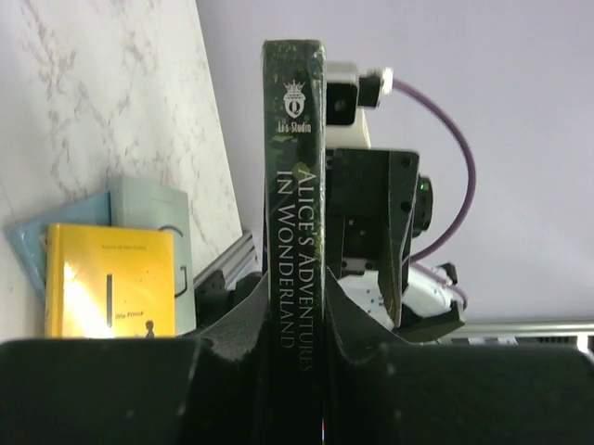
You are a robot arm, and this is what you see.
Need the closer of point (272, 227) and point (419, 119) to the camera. Point (272, 227).
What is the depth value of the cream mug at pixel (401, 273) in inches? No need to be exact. Cream mug not visible.
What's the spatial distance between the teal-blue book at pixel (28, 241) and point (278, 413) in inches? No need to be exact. 14 inches.
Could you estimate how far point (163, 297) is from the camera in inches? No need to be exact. 18 inches.
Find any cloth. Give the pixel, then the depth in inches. Not found.
